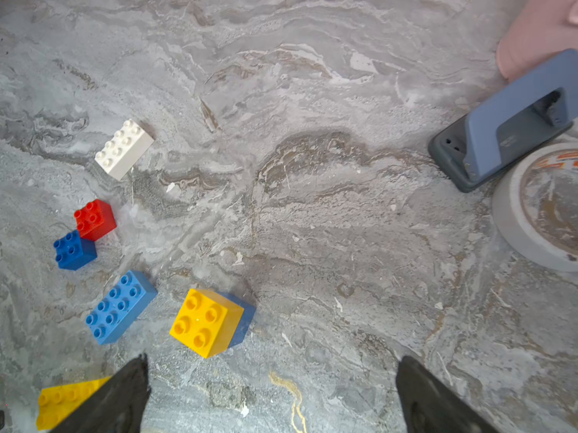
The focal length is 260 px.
Do you know how wide the blue square brick at (130, 296) is?
36 millimeters

Which object has the greater depth, the yellow lego brick at (207, 320) or the blue square brick at (130, 296)?
the blue square brick

Tell me the distance from the viewpoint to the grey hole punch.
206 millimeters

